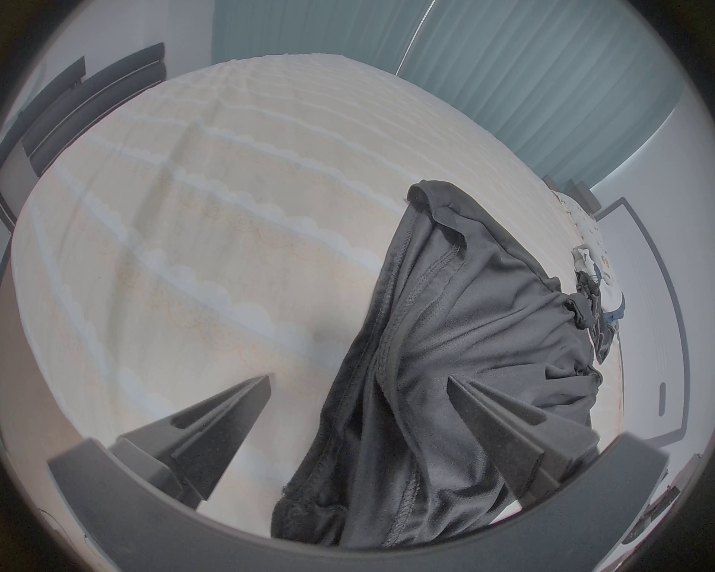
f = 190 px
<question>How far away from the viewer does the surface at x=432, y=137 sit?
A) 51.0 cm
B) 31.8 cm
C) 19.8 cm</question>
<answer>B</answer>
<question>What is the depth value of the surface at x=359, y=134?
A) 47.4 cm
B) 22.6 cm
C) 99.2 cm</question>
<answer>B</answer>
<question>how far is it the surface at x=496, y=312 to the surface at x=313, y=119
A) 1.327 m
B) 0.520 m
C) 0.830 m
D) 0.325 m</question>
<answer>D</answer>
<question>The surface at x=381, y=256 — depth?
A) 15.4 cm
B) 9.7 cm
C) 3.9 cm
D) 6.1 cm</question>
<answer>A</answer>
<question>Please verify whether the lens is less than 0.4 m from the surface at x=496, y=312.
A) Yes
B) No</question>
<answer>A</answer>
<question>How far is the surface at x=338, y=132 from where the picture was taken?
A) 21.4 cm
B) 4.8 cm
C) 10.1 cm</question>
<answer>A</answer>
